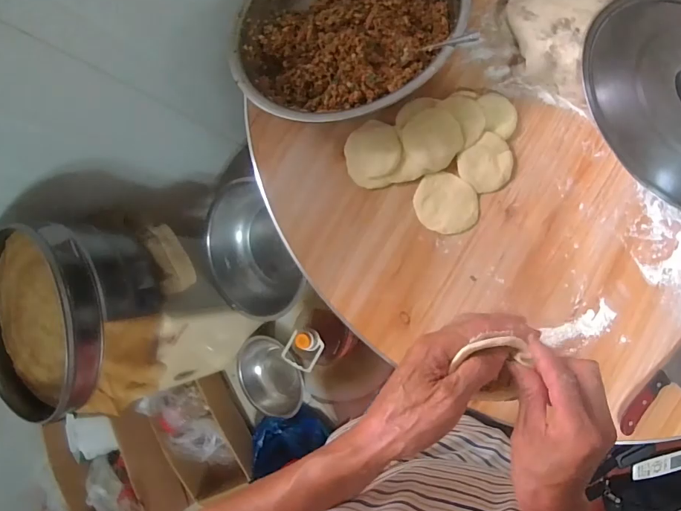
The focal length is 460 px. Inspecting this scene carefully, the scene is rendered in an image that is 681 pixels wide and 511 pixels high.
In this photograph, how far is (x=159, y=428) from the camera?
1479mm

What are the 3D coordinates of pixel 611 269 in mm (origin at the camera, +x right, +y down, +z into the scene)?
(392, 14, 584)

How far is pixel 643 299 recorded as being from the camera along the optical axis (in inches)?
22.32

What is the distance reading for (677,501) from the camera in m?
0.734

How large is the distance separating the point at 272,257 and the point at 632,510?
1.140 meters

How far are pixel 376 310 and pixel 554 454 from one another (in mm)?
448

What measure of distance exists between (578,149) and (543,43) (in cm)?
17.3

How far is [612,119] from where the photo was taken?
20.33 inches

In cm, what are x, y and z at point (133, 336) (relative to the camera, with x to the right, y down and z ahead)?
(-42.9, 14.8, 85.8)

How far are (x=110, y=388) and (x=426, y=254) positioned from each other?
66.6 centimetres

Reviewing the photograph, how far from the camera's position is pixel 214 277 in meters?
1.161

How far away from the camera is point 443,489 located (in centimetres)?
35.3

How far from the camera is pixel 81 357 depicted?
2.387 feet

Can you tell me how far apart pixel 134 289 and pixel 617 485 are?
1137 mm

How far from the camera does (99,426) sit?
131.7 cm

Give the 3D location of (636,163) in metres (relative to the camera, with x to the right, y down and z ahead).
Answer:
(0.383, -0.135, 0.508)

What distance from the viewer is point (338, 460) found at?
0.310 meters
